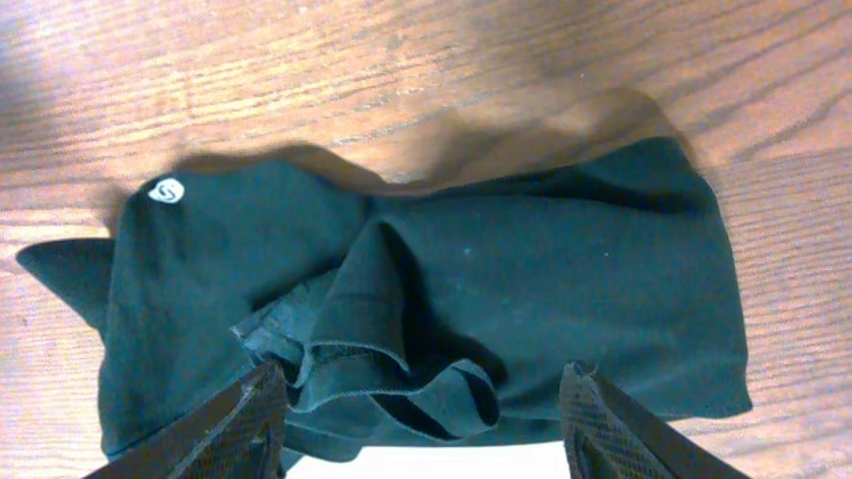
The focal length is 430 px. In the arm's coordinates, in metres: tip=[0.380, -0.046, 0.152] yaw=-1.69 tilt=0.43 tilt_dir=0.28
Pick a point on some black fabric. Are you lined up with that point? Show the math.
Black fabric: pixel (424, 301)
Where the gripper would land: (465, 300)
Gap right in the picture: about -0.021 m
Gap up in the picture: about -0.002 m
Picture right, in the arm's axes = (cos(yaw), sin(yaw)) = (cos(-1.69), sin(-1.69)) = (-0.119, -0.993)
Picture up, in the arm's axes = (-sin(yaw), cos(yaw)) = (0.993, -0.119)
Move = gap right * picture right + gap up * picture up = -0.021 * (-0.119, -0.993) + (-0.002) * (0.993, -0.119) = (0.001, 0.021) m
New position = tip + move = (0.380, -0.046) + (0.001, 0.021) = (0.381, -0.025) m
Length of the move = sqrt(0.001^2 + 0.021^2) = 0.021 m
Lined up (within 0.02 m)? 0.021 >= 0.02, so no
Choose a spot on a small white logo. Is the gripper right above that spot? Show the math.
Small white logo: pixel (167, 192)
Where the gripper would land: (465, 300)
Gap right in the picture: about -0.178 m
Gap up in the picture: about 0.054 m
Picture right, in the arm's axes = (cos(yaw), sin(yaw)) = (cos(-1.69), sin(-1.69)) = (-0.119, -0.993)
Picture up, in the arm's axes = (-sin(yaw), cos(yaw)) = (0.993, -0.119)
Move = gap right * picture right + gap up * picture up = -0.178 * (-0.119, -0.993) + 0.054 * (0.993, -0.119) = (0.075, 0.170) m
New position = tip + move = (0.380, -0.046) + (0.075, 0.170) = (0.455, 0.124) m
Length of the move = sqrt(0.075^2 + 0.170^2) = 0.186 m
Lined up (within 0.02 m)? 0.186 >= 0.02, so no
